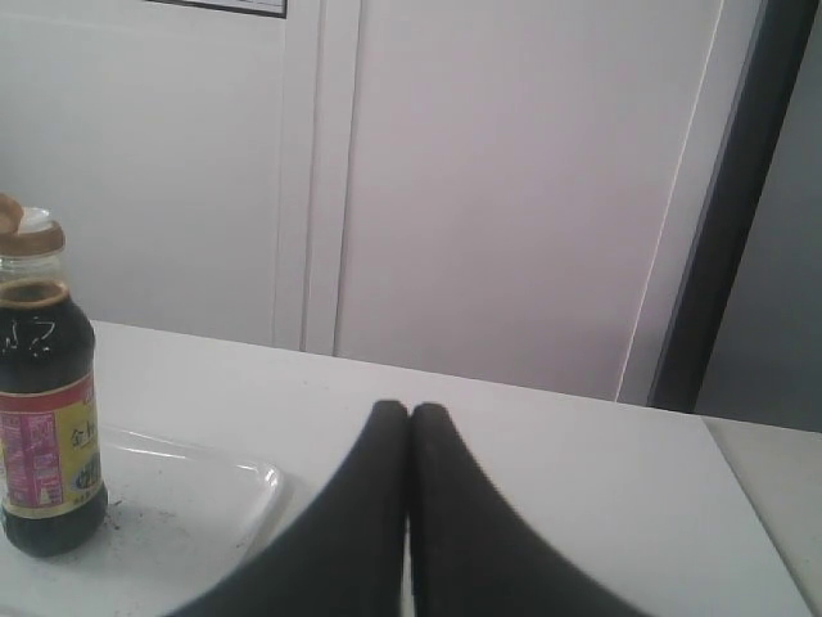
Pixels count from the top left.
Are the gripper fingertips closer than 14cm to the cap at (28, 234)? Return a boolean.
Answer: False
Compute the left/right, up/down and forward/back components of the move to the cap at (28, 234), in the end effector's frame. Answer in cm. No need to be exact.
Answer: 22cm to the left; 3cm down; 26cm forward
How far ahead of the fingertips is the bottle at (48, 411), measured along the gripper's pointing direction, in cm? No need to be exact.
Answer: 25cm
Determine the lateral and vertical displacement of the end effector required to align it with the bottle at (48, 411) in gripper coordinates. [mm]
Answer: 222mm to the left; 143mm down
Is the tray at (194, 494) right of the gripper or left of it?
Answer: Left
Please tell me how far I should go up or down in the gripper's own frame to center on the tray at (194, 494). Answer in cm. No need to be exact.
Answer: 26cm down
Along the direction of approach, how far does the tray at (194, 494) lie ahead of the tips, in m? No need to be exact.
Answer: 0.32m
